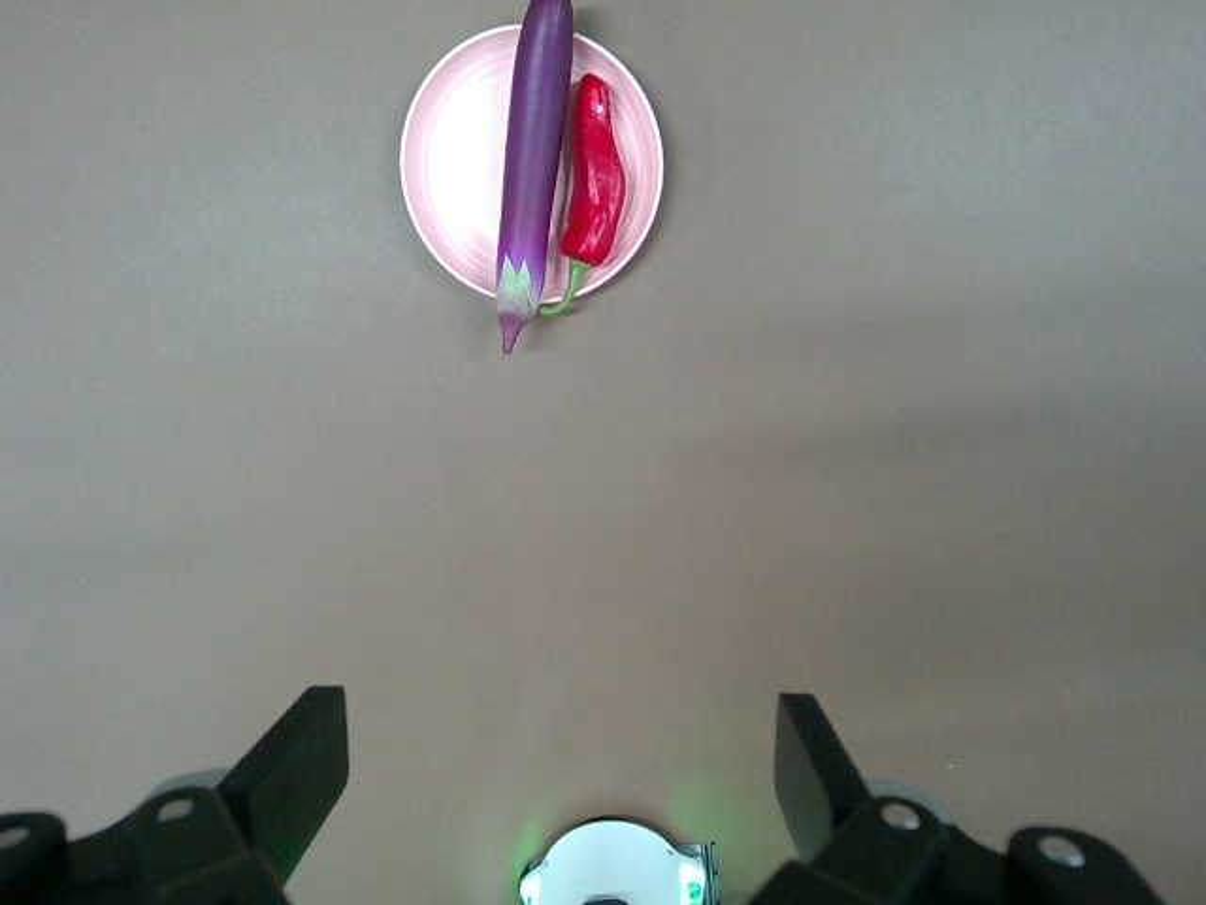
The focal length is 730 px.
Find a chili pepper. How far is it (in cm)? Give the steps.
Location: (596, 198)
Endpoints: (574, 298), (610, 93)
Span in the image = sqrt((610 - 574)^2 + (298 - 93)^2) = 208 px
Physical span ≈ 14.7 cm
Distance = focal length * physical span / span in the image = 730 * 14.7 / 208 = 51.6 cm
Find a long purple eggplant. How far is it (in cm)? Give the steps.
Location: (547, 36)
Endpoints: (504, 172), (555, 179)
Span in the image = sqrt((555 - 504)^2 + (179 - 172)^2) = 51 px
Physical span ≈ 3.7 cm
Distance = focal length * physical span / span in the image = 730 * 3.7 / 51 = 53.0 cm
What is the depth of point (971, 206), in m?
0.572
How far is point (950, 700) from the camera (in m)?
0.680
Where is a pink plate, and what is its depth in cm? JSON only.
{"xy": [455, 136], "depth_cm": 55.7}
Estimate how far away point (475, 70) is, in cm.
54.2
